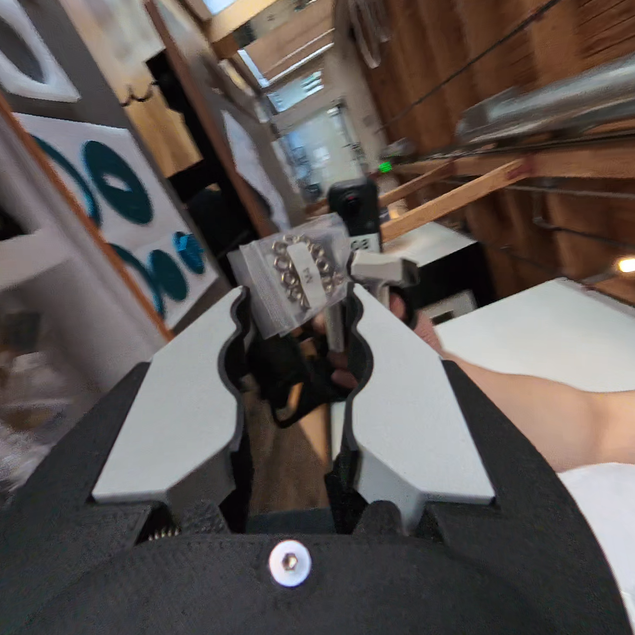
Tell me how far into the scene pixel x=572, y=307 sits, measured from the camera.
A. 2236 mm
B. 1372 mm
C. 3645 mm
C. 3645 mm
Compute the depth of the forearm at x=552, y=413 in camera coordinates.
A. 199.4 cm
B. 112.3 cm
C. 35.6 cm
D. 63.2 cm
C. 35.6 cm
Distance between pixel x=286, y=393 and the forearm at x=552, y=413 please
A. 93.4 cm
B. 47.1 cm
A. 93.4 cm
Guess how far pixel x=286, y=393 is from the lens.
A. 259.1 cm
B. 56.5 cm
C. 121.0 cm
C. 121.0 cm
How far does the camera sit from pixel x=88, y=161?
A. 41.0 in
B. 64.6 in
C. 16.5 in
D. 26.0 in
C. 16.5 in
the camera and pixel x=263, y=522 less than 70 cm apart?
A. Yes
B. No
A. Yes
